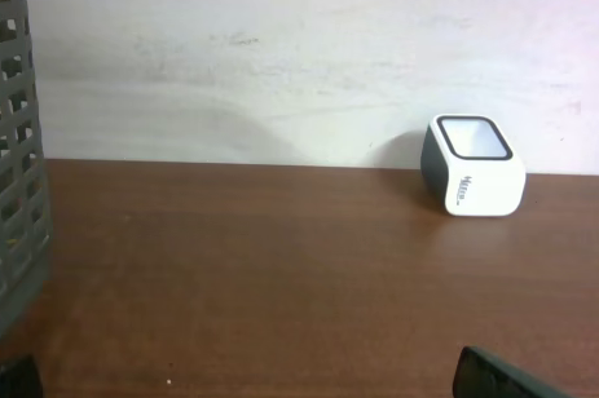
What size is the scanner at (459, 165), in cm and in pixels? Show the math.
True size ≈ 11.9 cm
Edge pixels: (421, 165), (523, 165)
Size in pixels = 523 - 421 = 102 px
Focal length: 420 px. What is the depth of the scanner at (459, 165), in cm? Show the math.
Depth = focal length * true size / size in pixels = 420 * 11.9 / 102 = 49.0 cm
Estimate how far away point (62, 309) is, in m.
0.356
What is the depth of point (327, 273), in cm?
40.6
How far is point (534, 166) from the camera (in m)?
0.611
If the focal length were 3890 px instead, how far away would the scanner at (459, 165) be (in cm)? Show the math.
Depth = focal length * true size / size in pixels = 3890 * 11.9 / 102 = 453.8 cm
